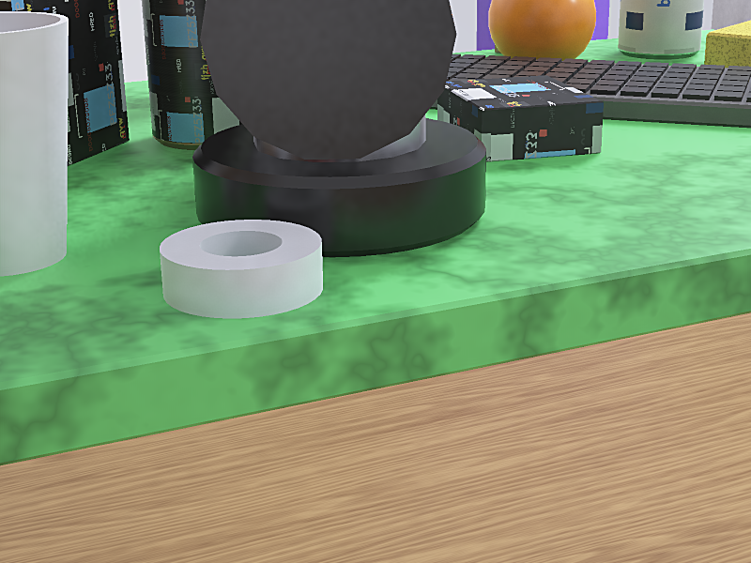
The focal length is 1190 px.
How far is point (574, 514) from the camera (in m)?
1.926
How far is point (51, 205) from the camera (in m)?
0.491
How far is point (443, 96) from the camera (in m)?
0.709
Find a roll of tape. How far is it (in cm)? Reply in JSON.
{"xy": [241, 277], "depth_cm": 43.5}
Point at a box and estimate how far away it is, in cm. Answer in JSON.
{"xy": [524, 116], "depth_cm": 64.9}
